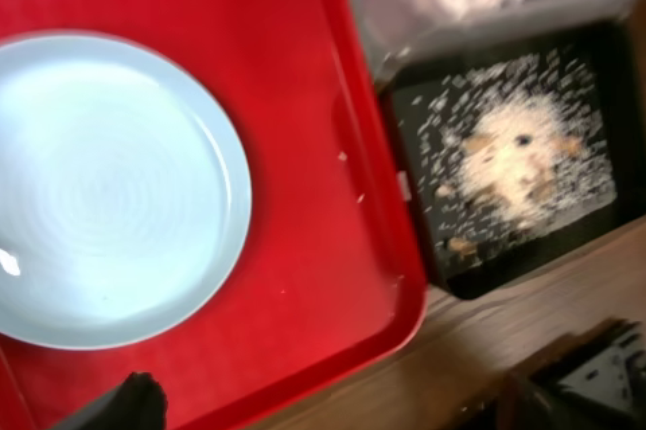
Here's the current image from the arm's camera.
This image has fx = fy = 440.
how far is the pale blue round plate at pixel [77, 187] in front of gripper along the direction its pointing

18.2 cm

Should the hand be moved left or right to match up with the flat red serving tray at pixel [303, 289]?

left

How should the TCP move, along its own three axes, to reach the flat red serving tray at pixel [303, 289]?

left by 2.1 cm / down by 10.1 cm / forward by 20.3 cm

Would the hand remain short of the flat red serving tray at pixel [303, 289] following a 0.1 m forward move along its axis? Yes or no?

yes

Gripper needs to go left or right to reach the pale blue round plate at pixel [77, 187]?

left

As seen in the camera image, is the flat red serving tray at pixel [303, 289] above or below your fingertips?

above

